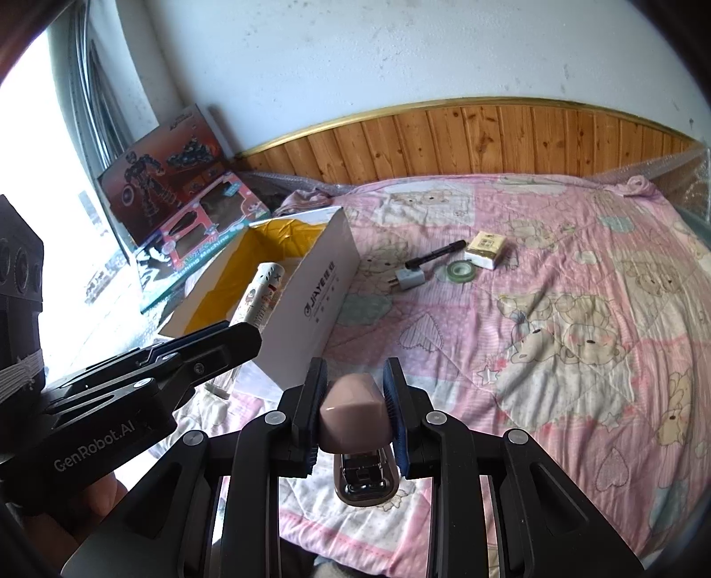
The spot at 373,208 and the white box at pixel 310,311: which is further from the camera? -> the spot at 373,208
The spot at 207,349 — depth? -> 10.6 cm
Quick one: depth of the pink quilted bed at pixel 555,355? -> 26.3 cm
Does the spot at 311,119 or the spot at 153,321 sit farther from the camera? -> the spot at 311,119
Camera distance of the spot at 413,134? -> 62.6 cm
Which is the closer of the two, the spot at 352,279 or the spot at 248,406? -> the spot at 248,406
